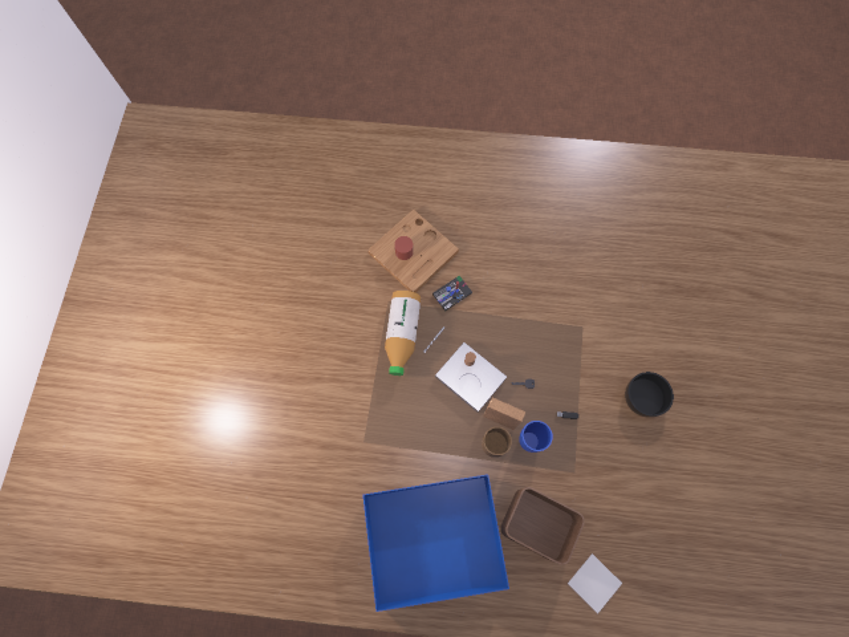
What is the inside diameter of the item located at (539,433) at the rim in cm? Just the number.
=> 5
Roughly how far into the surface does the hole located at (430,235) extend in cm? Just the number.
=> 1
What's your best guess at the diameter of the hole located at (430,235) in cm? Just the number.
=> 3
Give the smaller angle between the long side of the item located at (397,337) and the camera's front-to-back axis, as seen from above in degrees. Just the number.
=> 8
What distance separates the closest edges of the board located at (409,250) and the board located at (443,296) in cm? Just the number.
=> 3
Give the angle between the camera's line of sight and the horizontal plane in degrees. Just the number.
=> 71
